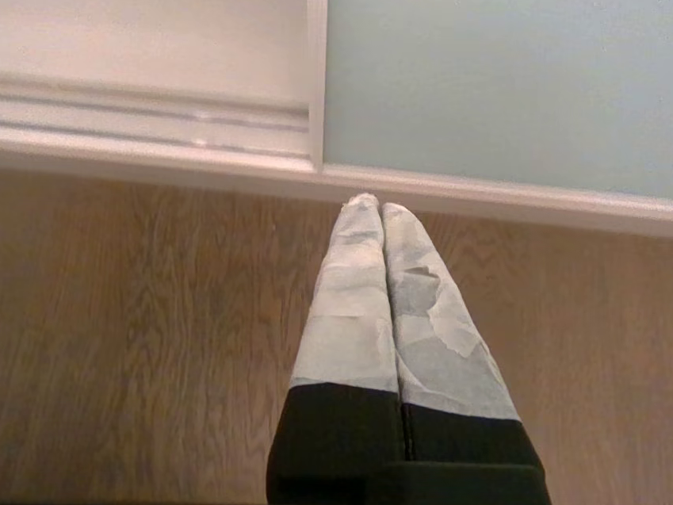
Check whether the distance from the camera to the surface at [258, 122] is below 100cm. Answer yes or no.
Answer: Yes.
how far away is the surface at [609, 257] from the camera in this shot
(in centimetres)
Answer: About 76.3cm.
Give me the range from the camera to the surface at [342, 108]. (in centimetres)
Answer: Approximately 53.8cm.
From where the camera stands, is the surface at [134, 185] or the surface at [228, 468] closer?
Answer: The surface at [228, 468] is nearer the lens.
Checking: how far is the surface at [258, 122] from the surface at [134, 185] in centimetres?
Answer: approx 20.8cm
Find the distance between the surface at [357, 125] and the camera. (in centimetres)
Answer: The surface at [357, 125] sits about 57.0cm away.
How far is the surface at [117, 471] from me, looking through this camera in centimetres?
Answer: Somewhere near 62.8cm.
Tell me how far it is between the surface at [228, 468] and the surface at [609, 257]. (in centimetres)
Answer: ~61.7cm
